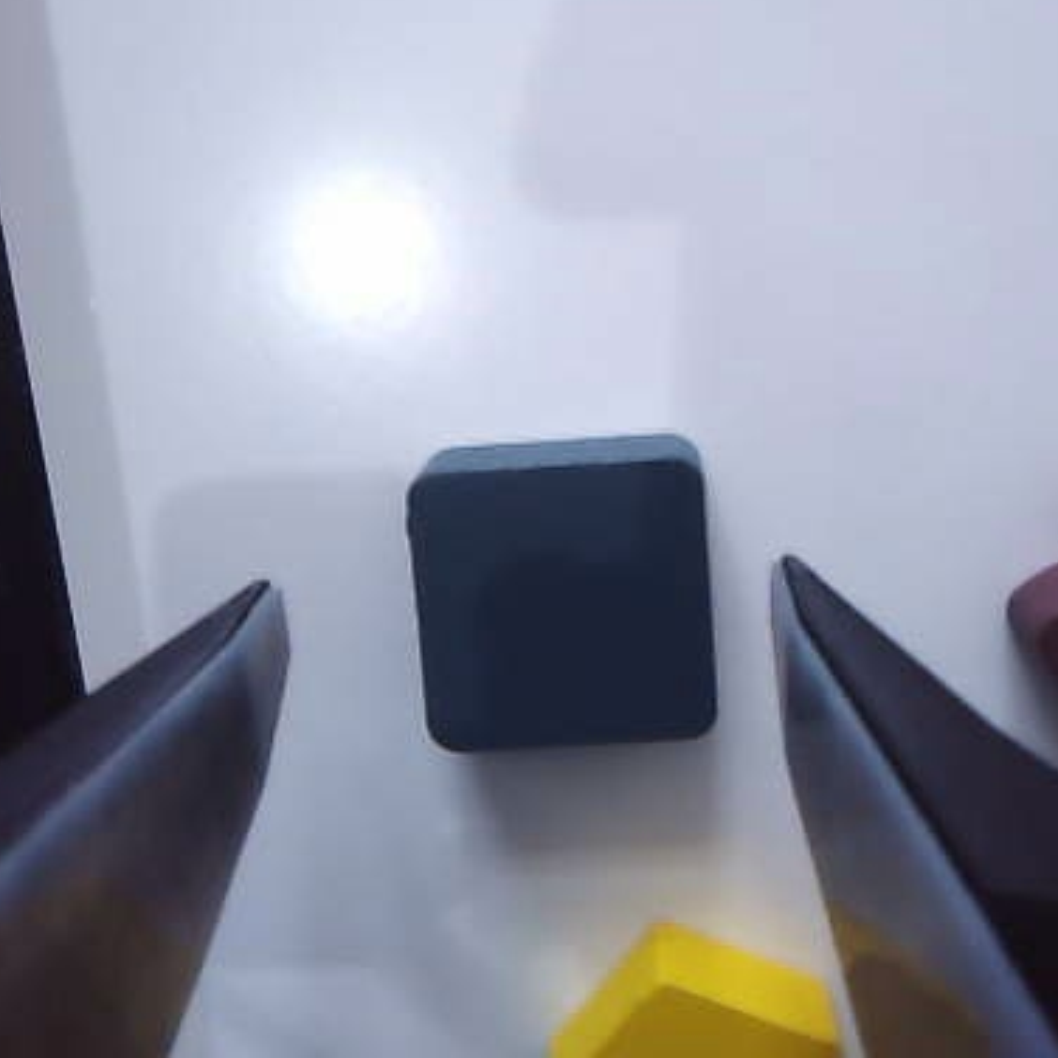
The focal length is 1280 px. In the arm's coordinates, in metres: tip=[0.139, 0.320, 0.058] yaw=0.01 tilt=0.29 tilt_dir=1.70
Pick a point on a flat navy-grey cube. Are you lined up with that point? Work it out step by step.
Flat navy-grey cube: pixel (561, 595)
Where the gripper would land: (524, 606)
Error right in the image: about 0.003 m
Error up in the image: about 0.002 m
Image right, in the arm's axes = (cos(yaw), sin(yaw)) = (cos(0.01), sin(0.01)) = (1.000, 0.010)
Image up, in the arm's axes = (-sin(yaw), cos(yaw)) = (-0.010, 1.000)
Move = error right * image right + error up * image up = 0.003 * (1.000, 0.010) + 0.002 * (-0.010, 1.000) = (0.003, 0.002) m
Target = tip + move = (0.139, 0.320) + (0.003, 0.002) = (0.142, 0.322) m
Distance to move = sqrt(0.003^2 + 0.002^2) = 0.004 m
Lined up (within 0.02 m)? 0.004 < 0.02, so yes
